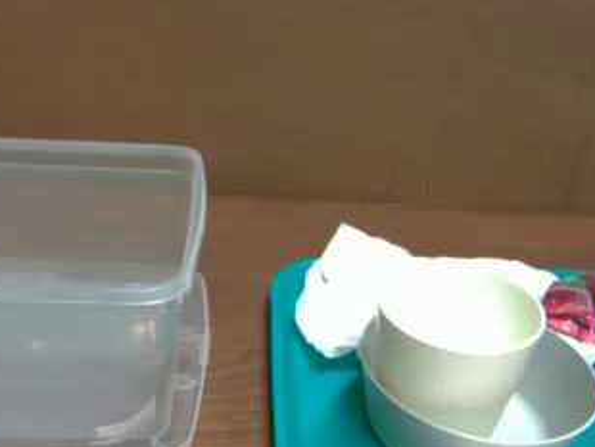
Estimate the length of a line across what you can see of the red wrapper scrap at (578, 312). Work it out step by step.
True span: about 4.2 cm
Endpoints: (570, 279), (586, 342)
Span in pixels = sqrt((586 - 570)^2 + (342 - 279)^2) = 65 px
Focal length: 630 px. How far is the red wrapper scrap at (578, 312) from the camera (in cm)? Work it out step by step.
Distance = focal length * true span / span in pixels = 630 * 4.2 / 65 = 40.7 cm
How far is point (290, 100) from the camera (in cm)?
57.3
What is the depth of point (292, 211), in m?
0.59
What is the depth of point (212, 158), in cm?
60.5
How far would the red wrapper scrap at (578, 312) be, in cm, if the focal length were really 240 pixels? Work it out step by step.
Distance = focal length * true span / span in pixels = 240 * 4.2 / 65 = 15.5 cm
